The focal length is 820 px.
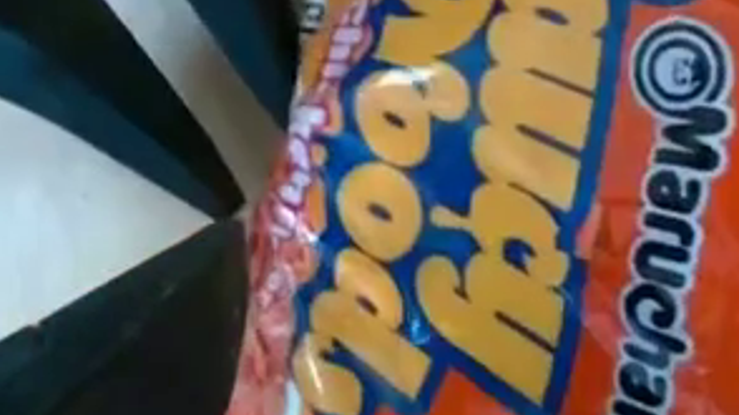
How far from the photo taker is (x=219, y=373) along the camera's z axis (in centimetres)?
9.6

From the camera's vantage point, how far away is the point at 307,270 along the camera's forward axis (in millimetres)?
119

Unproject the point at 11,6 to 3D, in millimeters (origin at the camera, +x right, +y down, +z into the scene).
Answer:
(-68, -38, 157)

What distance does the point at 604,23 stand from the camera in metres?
0.090

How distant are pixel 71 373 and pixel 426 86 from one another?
2.23 inches

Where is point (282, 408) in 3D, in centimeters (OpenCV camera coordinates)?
(-1.2, 2.8, 12.2)

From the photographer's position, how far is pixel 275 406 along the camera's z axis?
0.123 meters

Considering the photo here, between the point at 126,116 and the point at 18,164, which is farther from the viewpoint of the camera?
the point at 18,164

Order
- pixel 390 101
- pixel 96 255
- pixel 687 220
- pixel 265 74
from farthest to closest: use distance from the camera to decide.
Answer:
pixel 96 255, pixel 265 74, pixel 390 101, pixel 687 220

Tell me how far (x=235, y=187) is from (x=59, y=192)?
5.8 cm

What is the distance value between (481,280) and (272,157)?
8.2cm

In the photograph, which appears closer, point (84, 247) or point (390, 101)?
point (390, 101)

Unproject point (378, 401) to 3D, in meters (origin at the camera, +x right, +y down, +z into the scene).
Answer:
(0.001, 0.025, 0.110)

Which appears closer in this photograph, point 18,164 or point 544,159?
point 544,159

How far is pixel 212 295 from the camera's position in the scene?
0.091 metres

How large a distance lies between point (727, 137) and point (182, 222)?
0.426 ft

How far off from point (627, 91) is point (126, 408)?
0.060 m

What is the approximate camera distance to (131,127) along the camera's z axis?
0.540ft

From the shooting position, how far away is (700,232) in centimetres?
8.4

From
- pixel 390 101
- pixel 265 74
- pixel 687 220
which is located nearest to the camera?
pixel 687 220

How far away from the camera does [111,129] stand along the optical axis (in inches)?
6.50

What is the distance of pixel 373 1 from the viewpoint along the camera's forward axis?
11.9cm
